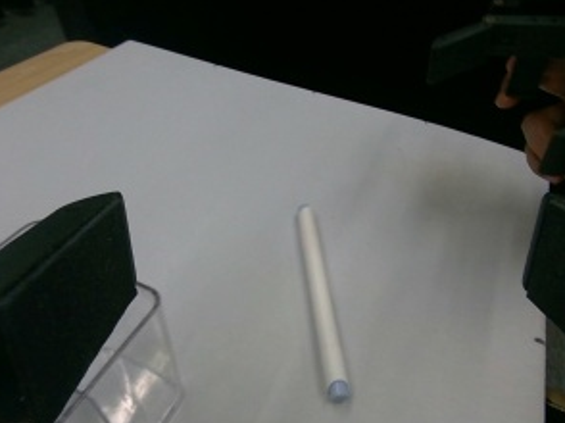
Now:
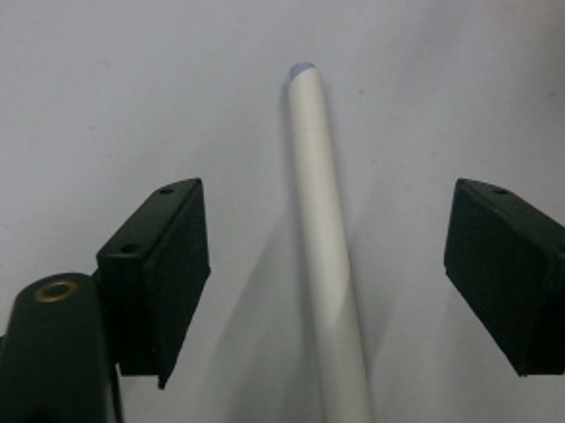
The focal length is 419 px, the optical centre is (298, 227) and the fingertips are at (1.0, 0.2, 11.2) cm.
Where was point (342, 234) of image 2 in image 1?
[326, 279]
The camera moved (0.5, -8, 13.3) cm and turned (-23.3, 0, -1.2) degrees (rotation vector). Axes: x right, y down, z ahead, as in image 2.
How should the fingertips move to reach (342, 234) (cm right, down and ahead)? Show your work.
Same point in image 1: (326, 279)
Lens distortion: small
Without the rotation = (326, 279) rotated by (23.3, 0, 1.2) degrees = (328, 106)
Shift in y = 106 − 234 = -128 px
Pixels from centre = 106 − 227 = -121 px
Depth = (focal length × move down − pixels from centre × move ahead) ÷ shift = (419 × (-8) − (-121) × 13.3) ÷ (-128) = (-3352 − (-1609.3)) ÷ (-128) = -1742.7 ÷ (-128) = 13.6 cm
Right of the camera = (x − centre x) × depth ÷ focal length = (342 − 298) × 13.6 ÷ 419 = 1.4 cm
Down from the camera = (y − centre y) × depth ÷ focal length = (234 − 227) × 13.6 ÷ 419 = 0.2 cm
From the fingertips = (right, down, depth) − fingertips = (1.4, 0.2, 13.6) − (1.0, 0.2, 11.2) = (0.4, 0.0, 2.4) cm
Between the fingers? no
